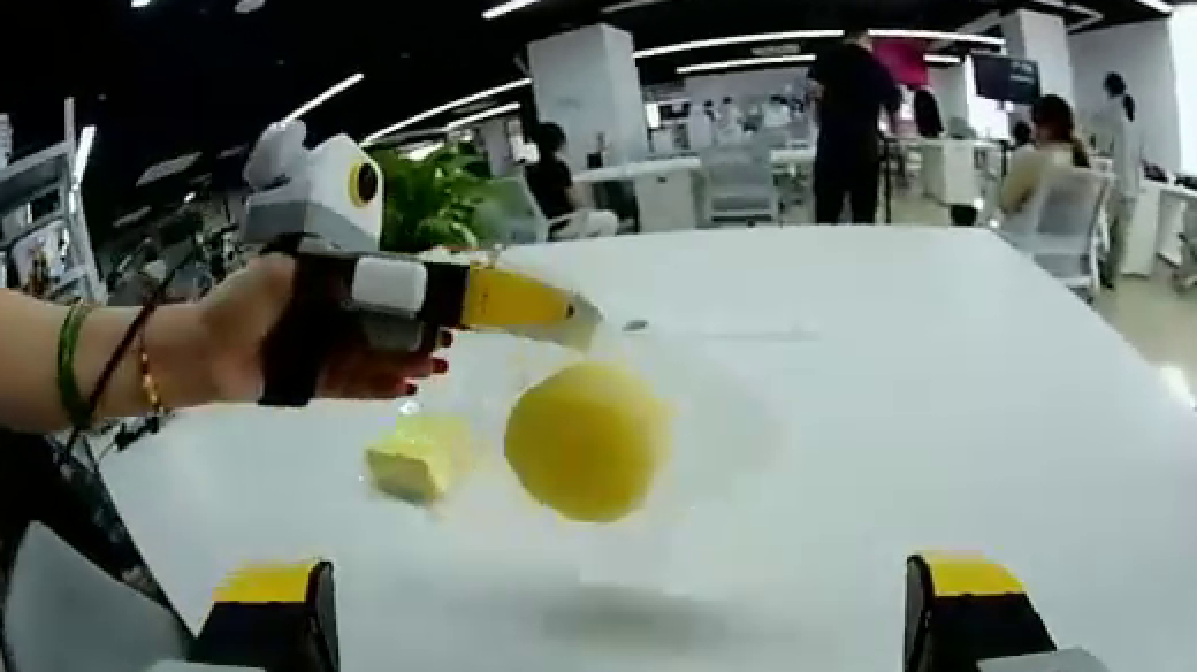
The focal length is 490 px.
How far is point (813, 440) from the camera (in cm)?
37.3
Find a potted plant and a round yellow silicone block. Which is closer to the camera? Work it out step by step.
Potted plant: pixel (436, 199), depth ≈ 78.0 cm
Round yellow silicone block: pixel (588, 431), depth ≈ 20.6 cm
Comparison: 20.6 < 78.0
Closer: round yellow silicone block
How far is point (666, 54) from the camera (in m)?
5.361
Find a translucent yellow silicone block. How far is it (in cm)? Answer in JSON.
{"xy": [415, 463], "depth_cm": 37.2}
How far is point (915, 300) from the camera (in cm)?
58.5
